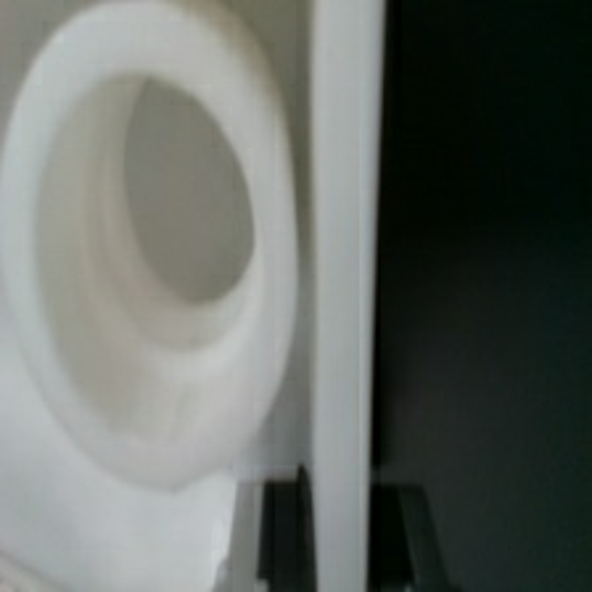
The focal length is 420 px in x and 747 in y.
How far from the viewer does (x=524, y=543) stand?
0.102 metres

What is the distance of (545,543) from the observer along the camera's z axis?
0.102 m
